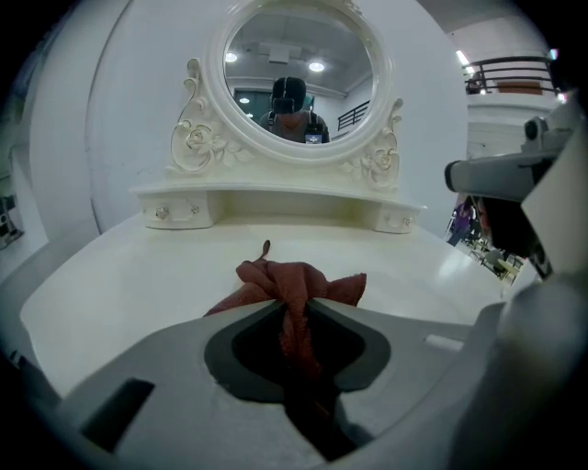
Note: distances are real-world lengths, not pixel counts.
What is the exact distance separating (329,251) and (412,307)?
0.498ft

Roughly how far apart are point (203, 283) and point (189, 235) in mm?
129

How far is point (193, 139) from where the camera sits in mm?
243

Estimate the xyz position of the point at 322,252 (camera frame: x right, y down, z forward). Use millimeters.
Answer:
(46, 35, 231)

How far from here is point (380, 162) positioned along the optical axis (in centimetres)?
35.3

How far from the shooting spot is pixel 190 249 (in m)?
0.192

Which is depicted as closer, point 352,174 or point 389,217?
point 389,217

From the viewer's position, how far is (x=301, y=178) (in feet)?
1.162

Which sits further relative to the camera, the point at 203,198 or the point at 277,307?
the point at 203,198

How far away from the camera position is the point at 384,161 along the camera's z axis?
0.349 metres

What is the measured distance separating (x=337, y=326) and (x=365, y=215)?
0.347 metres

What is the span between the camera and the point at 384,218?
0.313m

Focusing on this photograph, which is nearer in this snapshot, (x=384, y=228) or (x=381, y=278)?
(x=381, y=278)

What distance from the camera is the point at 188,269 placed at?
0.514ft

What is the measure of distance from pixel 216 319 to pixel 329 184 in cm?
38.5

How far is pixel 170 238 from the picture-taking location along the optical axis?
20.6cm

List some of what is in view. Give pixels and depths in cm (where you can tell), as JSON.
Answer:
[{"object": "oval mirror", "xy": [299, 69]}, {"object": "cloth", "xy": [294, 289], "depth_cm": 10.9}, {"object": "tabletop", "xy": [119, 285]}]

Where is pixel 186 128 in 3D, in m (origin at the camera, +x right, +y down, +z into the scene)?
(-0.262, -0.252, 0.240)
